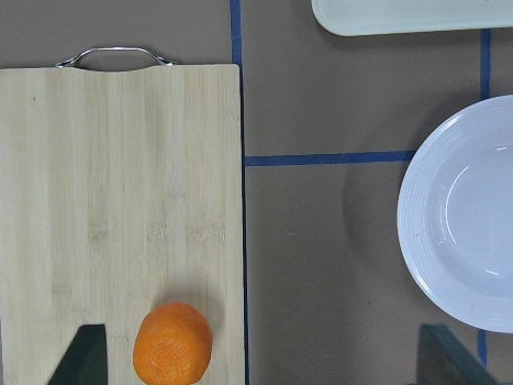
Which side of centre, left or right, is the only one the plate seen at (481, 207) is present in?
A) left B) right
B
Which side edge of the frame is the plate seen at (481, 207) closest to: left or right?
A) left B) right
B
